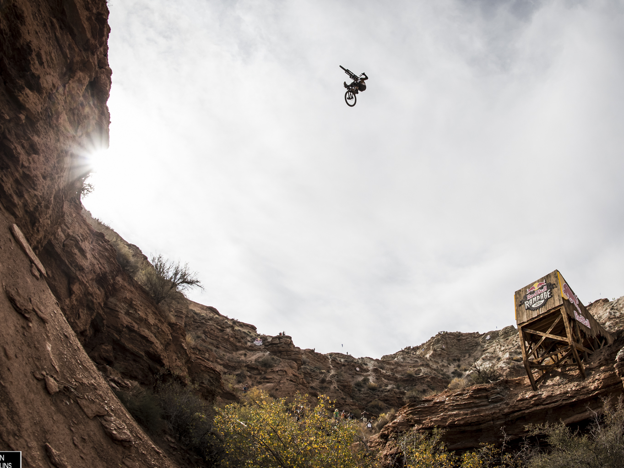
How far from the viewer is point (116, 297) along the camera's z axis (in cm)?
1650

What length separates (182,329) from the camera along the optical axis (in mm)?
19844

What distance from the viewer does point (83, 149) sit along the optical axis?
1322cm

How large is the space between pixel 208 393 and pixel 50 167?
1394 centimetres

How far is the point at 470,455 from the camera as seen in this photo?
542 inches

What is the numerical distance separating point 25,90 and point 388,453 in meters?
20.1

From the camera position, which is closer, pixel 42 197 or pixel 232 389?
pixel 42 197

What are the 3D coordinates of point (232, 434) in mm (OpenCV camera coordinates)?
(-2999, 7572, 12861)

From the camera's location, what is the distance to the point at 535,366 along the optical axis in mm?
15721

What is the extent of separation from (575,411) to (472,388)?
4.46 m

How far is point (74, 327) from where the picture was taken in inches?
523

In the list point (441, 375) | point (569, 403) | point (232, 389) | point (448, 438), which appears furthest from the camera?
point (441, 375)

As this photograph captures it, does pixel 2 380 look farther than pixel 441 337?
No

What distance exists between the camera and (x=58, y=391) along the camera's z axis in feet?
26.1

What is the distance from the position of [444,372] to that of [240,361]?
25.1 metres

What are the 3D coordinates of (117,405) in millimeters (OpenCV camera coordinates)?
(-5492, 4845, 9687)

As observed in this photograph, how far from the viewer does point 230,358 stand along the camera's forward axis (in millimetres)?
30580

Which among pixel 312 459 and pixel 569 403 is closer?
pixel 312 459

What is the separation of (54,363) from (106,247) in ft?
33.1

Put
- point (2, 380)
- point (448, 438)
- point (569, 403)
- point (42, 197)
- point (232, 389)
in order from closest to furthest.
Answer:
point (2, 380) → point (42, 197) → point (569, 403) → point (448, 438) → point (232, 389)

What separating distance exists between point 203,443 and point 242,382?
567 inches

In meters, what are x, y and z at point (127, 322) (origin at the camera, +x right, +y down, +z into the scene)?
(-8.59, 4.13, 15.98)

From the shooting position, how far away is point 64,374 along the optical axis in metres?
8.49
